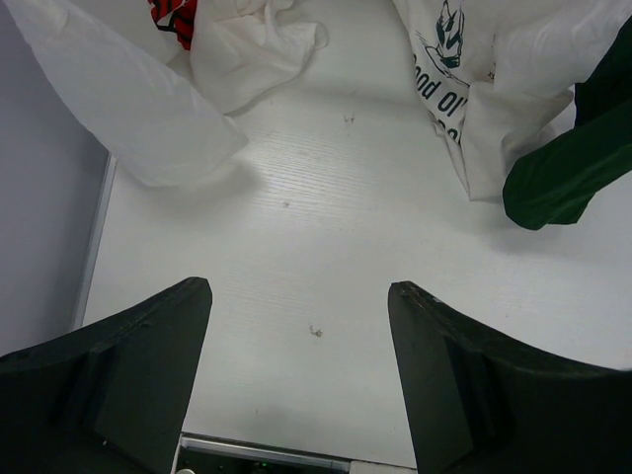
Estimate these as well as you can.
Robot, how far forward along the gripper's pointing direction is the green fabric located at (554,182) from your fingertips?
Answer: Ignoring sideways offset, the green fabric located at (554,182) is ahead of the fingertips along the approach axis by 17.9 centimetres.
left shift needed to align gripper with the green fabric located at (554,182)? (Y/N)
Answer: N
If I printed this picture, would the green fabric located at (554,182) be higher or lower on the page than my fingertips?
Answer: In the picture, the green fabric located at (554,182) appears higher than the fingertips.
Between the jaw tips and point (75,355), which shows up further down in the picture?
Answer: Point (75,355) is further down in the picture.
